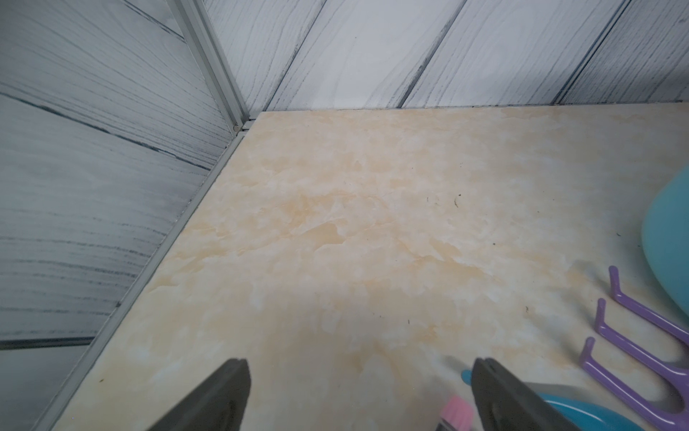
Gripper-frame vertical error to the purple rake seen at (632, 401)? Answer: 5.3 centimeters down
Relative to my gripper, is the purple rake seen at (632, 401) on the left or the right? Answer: right
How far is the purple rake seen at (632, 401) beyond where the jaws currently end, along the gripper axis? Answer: 1.5 centimeters
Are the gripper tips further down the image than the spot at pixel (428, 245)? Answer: yes
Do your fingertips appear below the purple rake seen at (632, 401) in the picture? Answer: no
